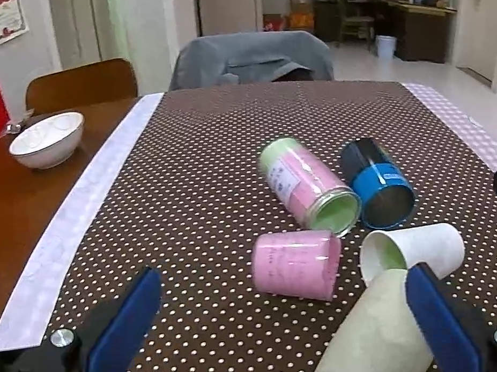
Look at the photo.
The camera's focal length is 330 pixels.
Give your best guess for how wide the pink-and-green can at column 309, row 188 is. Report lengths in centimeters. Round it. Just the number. 6
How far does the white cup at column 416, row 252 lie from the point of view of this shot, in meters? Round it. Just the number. 0.25
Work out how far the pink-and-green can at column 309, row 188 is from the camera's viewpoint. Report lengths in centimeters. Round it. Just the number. 34
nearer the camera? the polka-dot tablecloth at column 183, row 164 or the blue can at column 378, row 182 blue can
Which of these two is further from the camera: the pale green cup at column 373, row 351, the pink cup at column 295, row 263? pink cup
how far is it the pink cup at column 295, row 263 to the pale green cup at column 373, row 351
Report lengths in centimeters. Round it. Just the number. 11
